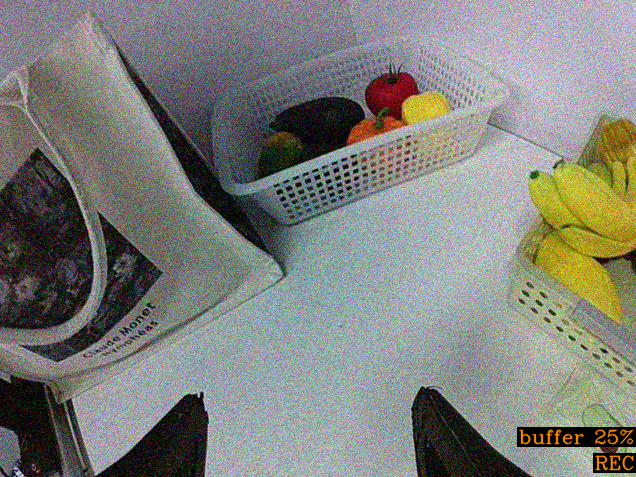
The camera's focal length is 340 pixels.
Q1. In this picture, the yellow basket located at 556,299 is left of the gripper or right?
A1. right

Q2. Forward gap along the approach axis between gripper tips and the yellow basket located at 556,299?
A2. 10.8 centimetres

